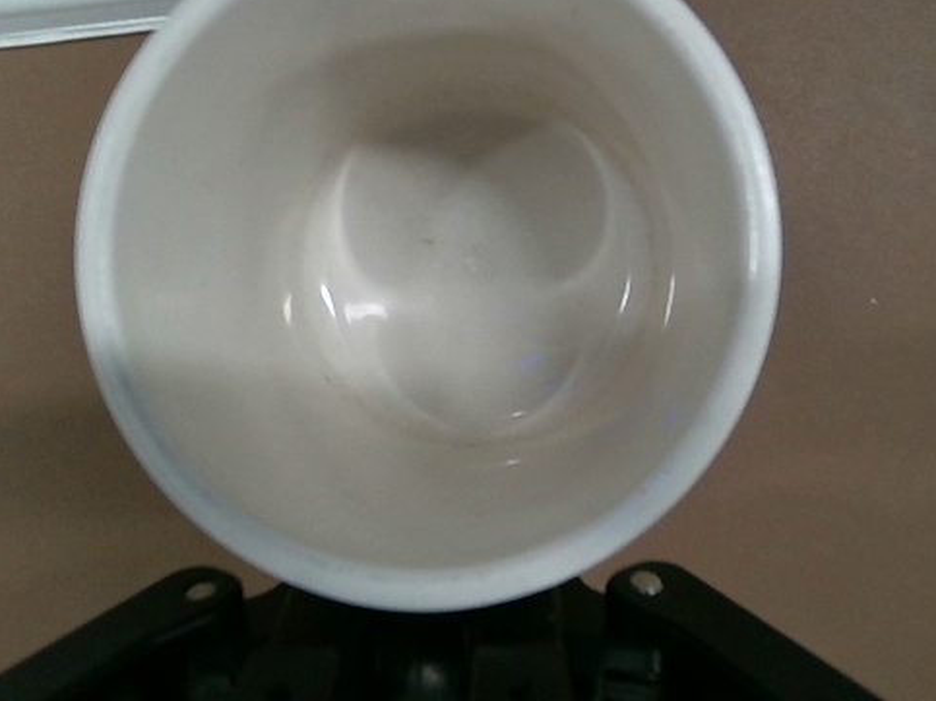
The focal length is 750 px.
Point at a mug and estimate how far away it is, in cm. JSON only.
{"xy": [427, 256], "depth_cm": 19.1}
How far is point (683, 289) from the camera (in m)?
0.14
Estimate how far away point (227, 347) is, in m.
0.14
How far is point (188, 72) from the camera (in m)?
0.11
